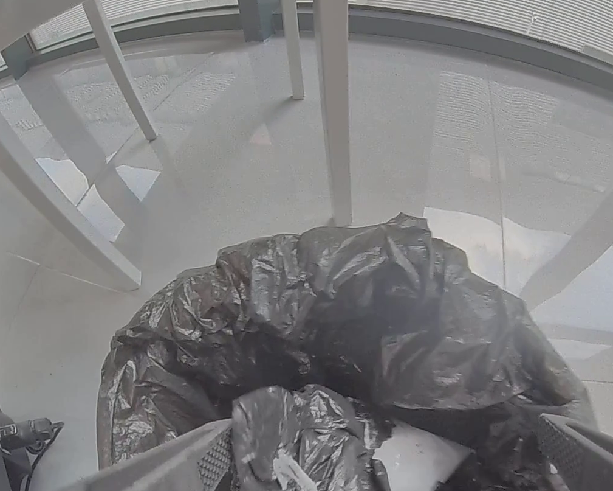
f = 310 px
lens-to-spot at (426, 205) distance (cm) = 46.7
the spot at (577, 236) depth (from camera) (cm) = 38.9
the spot at (605, 390) distance from lens (cm) = 25.9
depth to the spot at (219, 237) (cm) = 49.2
the spot at (275, 199) z distance from camera (cm) = 51.7
